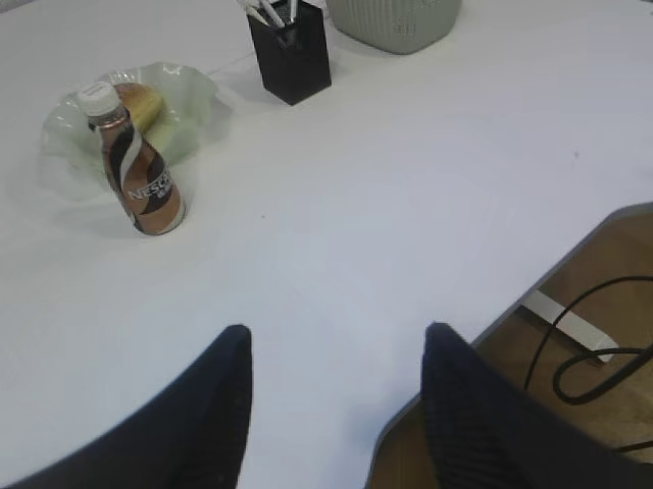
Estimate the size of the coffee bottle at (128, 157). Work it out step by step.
True span ~ 16.6 cm
Edge pixels: (87, 86), (170, 231)
Span in the image = sqrt((170 - 87)**2 + (231 - 86)**2) = 167 px
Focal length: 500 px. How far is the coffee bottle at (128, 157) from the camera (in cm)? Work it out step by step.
Depth = focal length * true span / span in the image = 500 * 16.6 / 167 = 49.7 cm
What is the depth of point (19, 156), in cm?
67.8
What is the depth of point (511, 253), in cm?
46.9
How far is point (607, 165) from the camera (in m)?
0.53
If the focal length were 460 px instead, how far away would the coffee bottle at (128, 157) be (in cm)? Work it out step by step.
Depth = focal length * true span / span in the image = 460 * 16.6 / 167 = 45.7 cm
